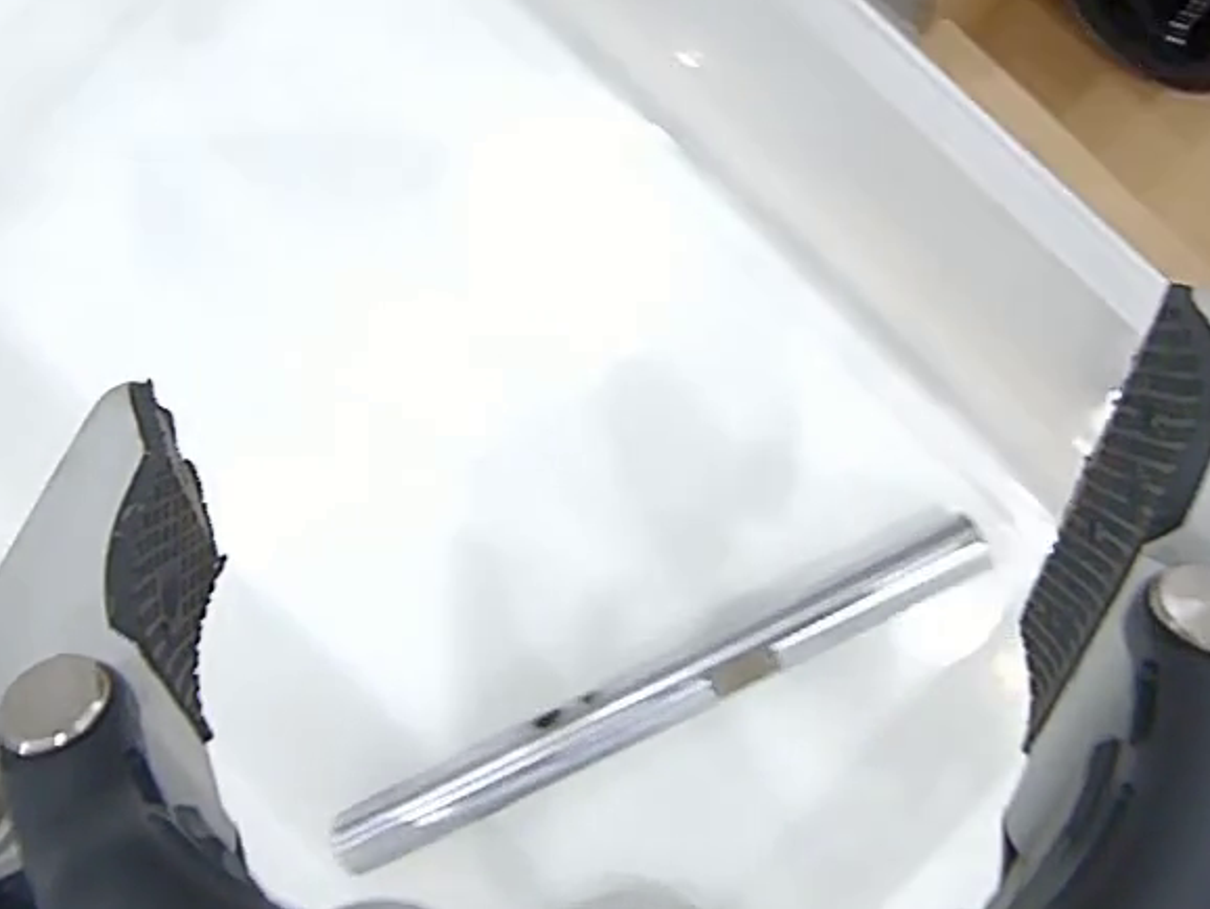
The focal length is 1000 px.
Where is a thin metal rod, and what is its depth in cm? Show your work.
Pixel: (629, 711)
Edge pixels: (334, 851), (980, 539)
Apparent size = √((980 - 334)² + (851 - 539)²) = 717 px
Physical size ≈ 16.1 cm
Depth = focal length · physical size / apparent size = 1000 · 16.1 / 717 = 22.5 cm
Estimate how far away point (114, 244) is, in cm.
23.2
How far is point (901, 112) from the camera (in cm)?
13.9
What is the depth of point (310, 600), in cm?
22.6
